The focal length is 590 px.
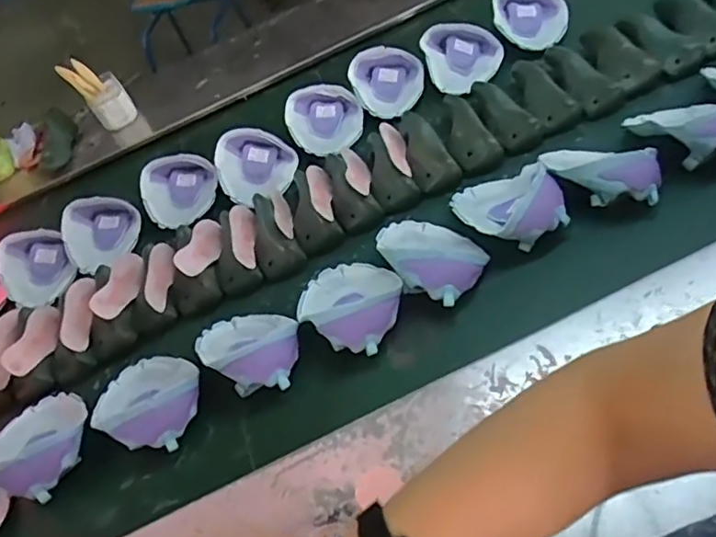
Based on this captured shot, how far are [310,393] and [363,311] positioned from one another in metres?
0.13

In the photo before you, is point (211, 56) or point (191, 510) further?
point (211, 56)

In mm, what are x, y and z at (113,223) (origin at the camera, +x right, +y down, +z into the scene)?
(-446, -81, 1073)

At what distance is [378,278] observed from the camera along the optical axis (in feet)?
2.70

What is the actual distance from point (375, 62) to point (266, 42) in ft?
1.27

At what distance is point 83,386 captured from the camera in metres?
0.88

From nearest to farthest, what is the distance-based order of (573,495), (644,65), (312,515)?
(573,495), (312,515), (644,65)

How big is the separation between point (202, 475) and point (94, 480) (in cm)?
15.4

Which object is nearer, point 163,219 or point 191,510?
point 191,510

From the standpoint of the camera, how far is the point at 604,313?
0.70m

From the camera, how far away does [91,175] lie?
1.25 metres

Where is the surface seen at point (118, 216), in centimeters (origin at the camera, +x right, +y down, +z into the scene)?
(-43.9, -9.5, 107.7)

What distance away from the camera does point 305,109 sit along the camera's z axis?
3.625 ft

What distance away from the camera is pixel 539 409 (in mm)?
376

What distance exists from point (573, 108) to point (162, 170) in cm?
72.3

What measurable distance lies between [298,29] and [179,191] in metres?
0.55

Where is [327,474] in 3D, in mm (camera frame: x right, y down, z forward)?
(-34, 228, 664)

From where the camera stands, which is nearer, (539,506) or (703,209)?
(539,506)

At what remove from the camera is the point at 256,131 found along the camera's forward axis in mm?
1052

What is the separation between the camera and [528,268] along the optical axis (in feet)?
2.65

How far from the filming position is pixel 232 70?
4.534 feet

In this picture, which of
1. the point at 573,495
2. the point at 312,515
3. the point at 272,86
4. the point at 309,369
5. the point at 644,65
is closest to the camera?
the point at 573,495

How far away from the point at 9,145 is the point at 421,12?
3.223 ft
